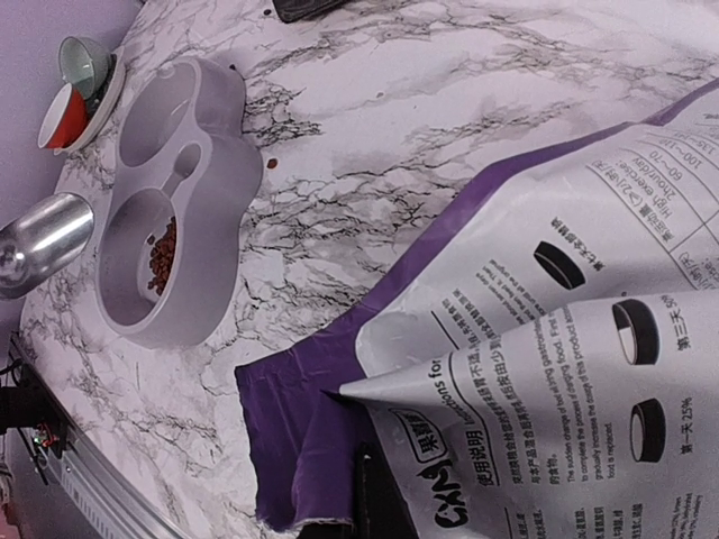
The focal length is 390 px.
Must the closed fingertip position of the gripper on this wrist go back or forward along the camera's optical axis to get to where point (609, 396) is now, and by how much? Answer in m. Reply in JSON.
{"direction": "back", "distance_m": 0.025}

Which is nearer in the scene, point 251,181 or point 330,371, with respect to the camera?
point 330,371

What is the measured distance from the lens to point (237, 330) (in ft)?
0.972

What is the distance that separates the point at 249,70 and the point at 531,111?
0.283 meters

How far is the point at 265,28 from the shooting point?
0.371 m

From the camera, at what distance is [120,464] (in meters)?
0.334

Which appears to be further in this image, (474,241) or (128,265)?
(128,265)

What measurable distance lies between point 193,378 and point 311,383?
0.222 metres

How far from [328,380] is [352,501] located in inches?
2.42

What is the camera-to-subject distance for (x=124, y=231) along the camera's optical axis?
1.103ft

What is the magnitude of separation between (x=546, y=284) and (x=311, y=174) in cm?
23.1

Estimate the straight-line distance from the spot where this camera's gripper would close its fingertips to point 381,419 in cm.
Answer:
1.6

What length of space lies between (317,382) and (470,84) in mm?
238

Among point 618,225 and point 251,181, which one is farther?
point 251,181

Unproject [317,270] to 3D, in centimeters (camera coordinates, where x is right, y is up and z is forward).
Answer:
(-2.3, -0.2, 27.7)

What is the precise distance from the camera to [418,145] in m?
0.264

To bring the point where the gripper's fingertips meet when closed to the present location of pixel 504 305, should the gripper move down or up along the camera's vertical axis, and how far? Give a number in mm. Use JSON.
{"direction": "up", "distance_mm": 41}

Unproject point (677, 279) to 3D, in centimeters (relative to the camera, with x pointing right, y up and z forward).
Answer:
(8.0, -0.3, 7.1)

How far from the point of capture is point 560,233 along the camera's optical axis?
9.4 cm

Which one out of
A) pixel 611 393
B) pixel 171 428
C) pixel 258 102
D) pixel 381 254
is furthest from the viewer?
pixel 258 102

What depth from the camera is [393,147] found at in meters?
0.272

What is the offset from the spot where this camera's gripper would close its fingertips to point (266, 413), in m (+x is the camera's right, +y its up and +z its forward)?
(-0.029, 0.002, 0.030)

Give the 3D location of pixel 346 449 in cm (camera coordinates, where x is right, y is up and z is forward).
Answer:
(-0.1, -4.2, 8.3)

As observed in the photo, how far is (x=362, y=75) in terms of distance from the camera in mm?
298

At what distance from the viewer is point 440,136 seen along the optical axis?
25.8cm

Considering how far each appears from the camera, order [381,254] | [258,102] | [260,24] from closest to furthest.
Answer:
[381,254] < [258,102] < [260,24]

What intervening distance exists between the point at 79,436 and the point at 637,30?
721 mm
